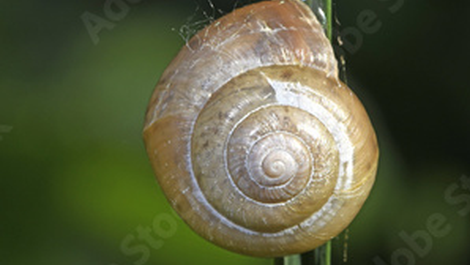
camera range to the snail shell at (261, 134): 3.0 inches
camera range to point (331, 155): 3.0 inches
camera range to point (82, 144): 3.8 inches
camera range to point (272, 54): 3.0 inches
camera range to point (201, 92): 3.0 inches
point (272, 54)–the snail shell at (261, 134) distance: 0.2 inches
